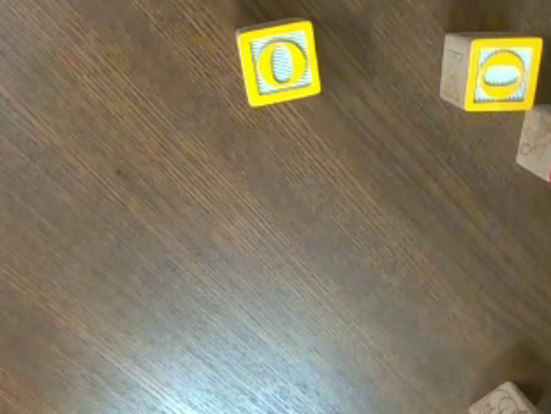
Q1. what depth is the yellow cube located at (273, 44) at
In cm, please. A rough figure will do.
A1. 23

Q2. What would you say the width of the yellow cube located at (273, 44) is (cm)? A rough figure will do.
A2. 3

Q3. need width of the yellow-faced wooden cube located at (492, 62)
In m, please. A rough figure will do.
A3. 0.04

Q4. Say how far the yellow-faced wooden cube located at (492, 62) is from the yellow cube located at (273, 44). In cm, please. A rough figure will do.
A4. 9

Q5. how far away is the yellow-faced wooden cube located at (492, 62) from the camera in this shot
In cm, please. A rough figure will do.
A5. 24

